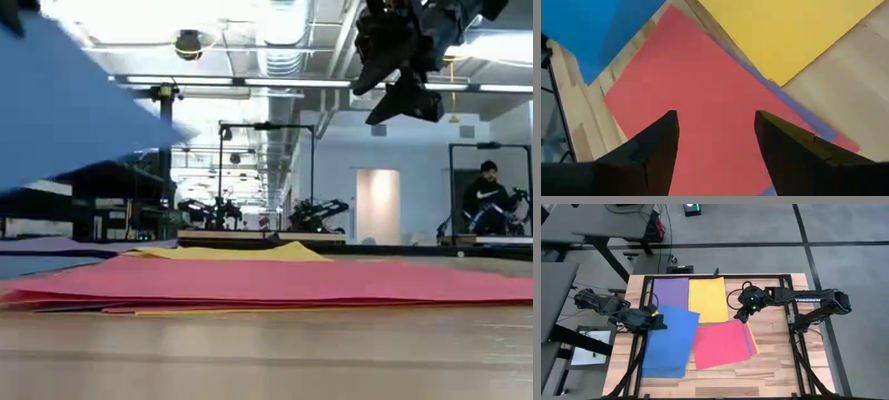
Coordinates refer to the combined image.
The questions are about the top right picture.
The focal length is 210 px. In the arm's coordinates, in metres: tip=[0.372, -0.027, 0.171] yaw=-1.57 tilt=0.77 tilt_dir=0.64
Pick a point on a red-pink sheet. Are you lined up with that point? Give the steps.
Red-pink sheet: at (708, 97)
Spot straight below the gripper: (777, 127)
Error right in the picture ≈ -0.095 m
Error up in the picture ≈ 0.045 m
Picture right, in the arm's axes = (cos(yaw), sin(yaw)) = (cos(-1.57), sin(-1.57)) = (0.001, -1.000)
Picture up, in the arm's axes = (-sin(yaw), cos(yaw)) = (1.000, 0.001)
Move = error right × picture right + error up × picture up = -0.095 × (0.001, -1.000) + 0.045 × (1.000, 0.001) = (0.045, 0.095) m
Target = tip + move = (0.372, -0.027) + (0.045, 0.095) = (0.417, 0.068) m
Distance to move = √(0.045² + 0.095²) = 0.105 m
Lined up (within 0.02 m)? 0.105 ≥ 0.02, so no
